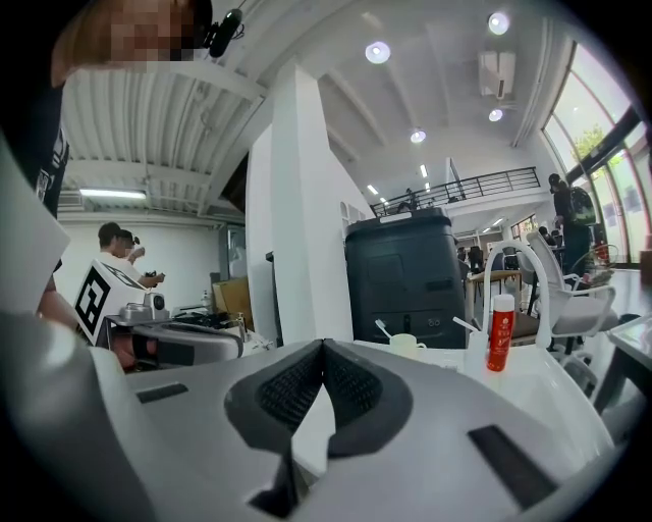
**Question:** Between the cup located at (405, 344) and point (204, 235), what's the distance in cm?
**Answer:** approximately 427 centimetres

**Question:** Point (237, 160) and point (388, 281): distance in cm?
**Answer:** approximately 221 centimetres

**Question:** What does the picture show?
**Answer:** A wide-angle view past a gripper's jaws shows a bright, high-ceilinged workspace with a white table, a large dark case, chairs and several people.

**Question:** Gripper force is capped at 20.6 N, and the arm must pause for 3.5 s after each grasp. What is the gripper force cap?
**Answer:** The gripper force cap is 20.6 N.

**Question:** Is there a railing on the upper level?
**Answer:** Yes, a dark railing runs along the upper level.

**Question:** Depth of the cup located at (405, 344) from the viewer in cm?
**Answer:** approximately 41 centimetres

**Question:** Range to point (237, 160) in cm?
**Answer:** approximately 160 centimetres

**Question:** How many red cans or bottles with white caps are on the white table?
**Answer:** There is one red container with a white cap on the table.

